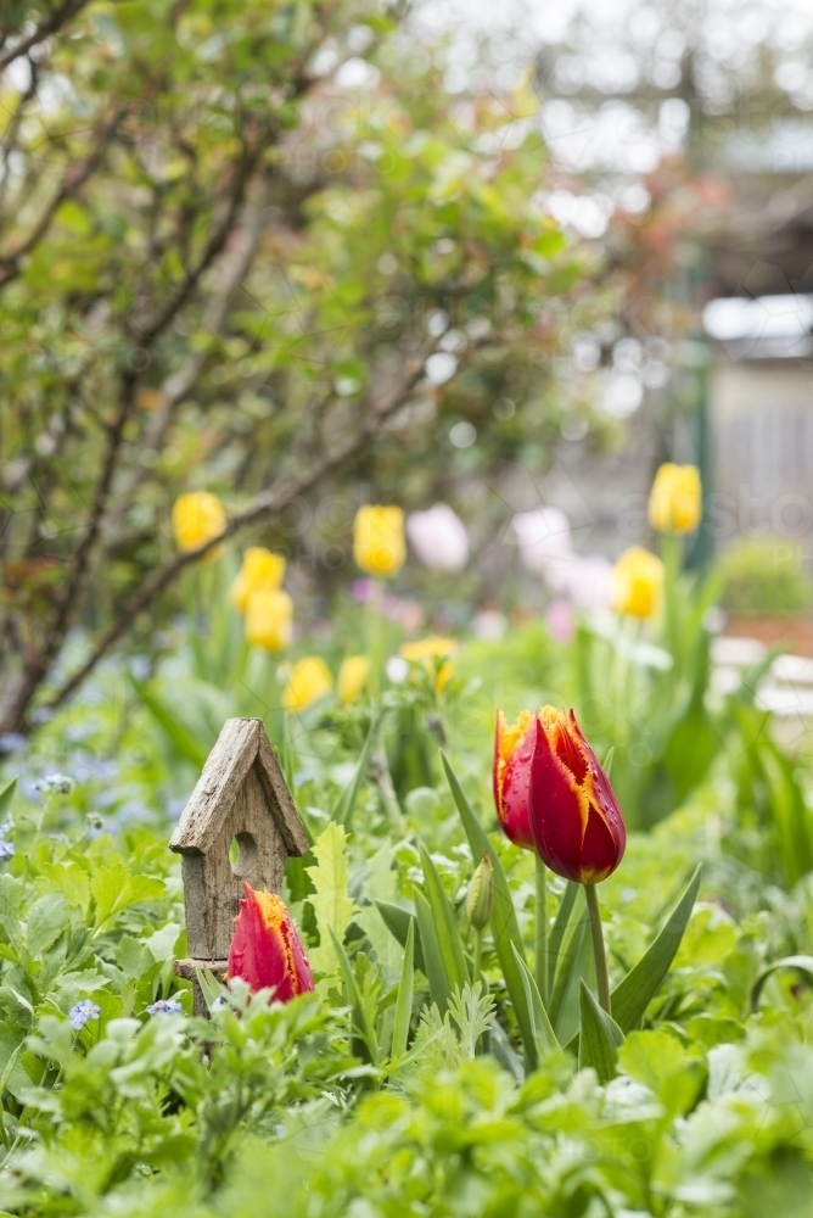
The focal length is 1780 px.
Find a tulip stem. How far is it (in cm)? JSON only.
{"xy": [542, 929], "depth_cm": 75.3}
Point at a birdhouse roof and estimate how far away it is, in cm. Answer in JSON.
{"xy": [226, 787], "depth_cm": 68.1}
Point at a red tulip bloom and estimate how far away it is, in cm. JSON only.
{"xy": [572, 803], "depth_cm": 67.4}
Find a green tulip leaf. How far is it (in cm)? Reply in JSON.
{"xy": [499, 914], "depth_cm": 73.5}
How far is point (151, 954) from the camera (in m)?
0.735
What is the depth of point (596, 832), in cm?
67.4
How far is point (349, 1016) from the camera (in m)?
0.697
